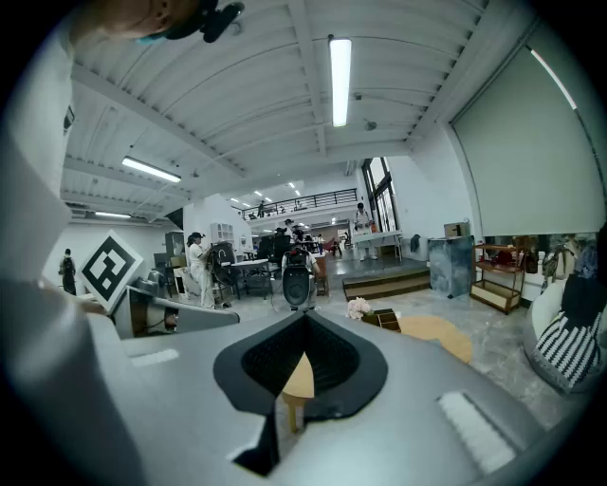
flowers visible?
Answer:
Yes
